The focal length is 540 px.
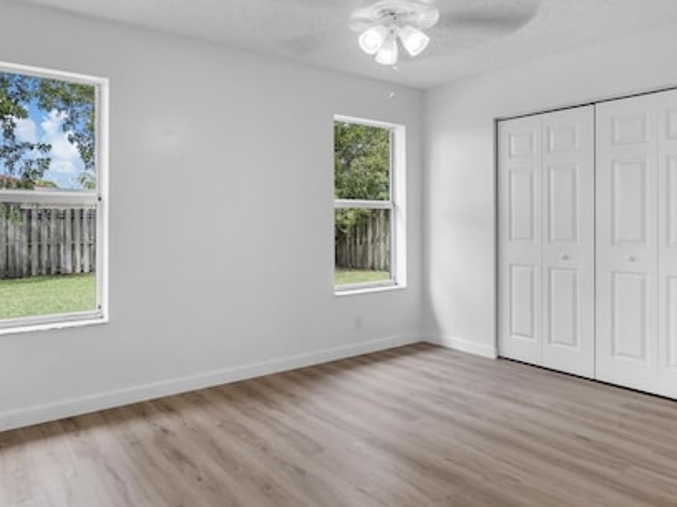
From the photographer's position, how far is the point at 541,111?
456 centimetres

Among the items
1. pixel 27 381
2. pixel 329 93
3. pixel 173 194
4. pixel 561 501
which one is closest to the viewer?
pixel 561 501

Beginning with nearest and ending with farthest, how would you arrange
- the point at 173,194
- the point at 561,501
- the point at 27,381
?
the point at 561,501, the point at 27,381, the point at 173,194

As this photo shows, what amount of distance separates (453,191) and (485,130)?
0.63 meters

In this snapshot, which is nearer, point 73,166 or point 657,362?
point 73,166

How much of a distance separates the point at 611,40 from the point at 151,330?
153 inches

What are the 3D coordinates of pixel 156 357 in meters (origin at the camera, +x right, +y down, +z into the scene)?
(-1.27, 0.72, 3.69)

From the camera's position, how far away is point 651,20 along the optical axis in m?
3.69

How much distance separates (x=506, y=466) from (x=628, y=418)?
1.21 metres

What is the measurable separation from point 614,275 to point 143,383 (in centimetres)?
351

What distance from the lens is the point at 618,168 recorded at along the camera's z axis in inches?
164

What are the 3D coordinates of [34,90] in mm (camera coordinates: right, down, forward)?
(-1910, -1025, 3184)

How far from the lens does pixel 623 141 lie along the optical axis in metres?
4.13

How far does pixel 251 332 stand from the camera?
4.22 metres

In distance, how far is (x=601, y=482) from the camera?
272 centimetres

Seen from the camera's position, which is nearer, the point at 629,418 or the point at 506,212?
the point at 629,418

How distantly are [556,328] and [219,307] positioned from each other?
2728mm

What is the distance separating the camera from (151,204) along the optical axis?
3598 mm

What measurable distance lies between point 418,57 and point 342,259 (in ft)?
6.02

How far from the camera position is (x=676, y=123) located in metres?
3.88

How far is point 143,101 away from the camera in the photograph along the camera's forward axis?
11.6 ft

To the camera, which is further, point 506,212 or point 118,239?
point 506,212

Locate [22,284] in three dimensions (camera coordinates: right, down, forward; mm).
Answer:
(-1973, 191, 3218)
